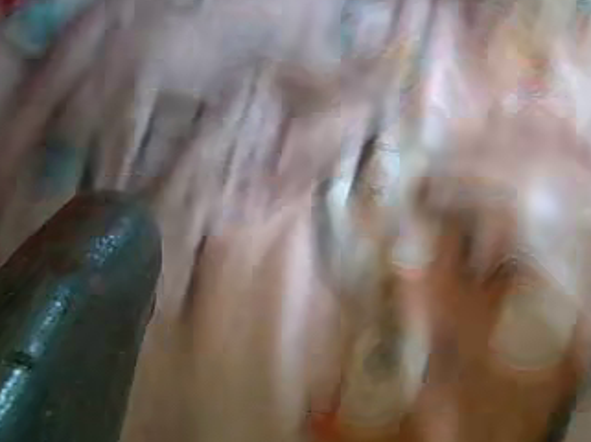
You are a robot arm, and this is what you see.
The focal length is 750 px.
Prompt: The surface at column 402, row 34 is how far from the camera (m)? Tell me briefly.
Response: 0.626 meters, roughly.

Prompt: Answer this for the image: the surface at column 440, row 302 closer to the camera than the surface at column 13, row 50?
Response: Yes.

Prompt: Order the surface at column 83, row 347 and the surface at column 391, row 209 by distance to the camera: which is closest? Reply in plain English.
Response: The surface at column 83, row 347, by the look of it.

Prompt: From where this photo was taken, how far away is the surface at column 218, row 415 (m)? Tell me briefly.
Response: Maybe 0.388 meters.

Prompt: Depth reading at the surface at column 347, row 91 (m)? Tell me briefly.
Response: Depth: 0.523 meters.

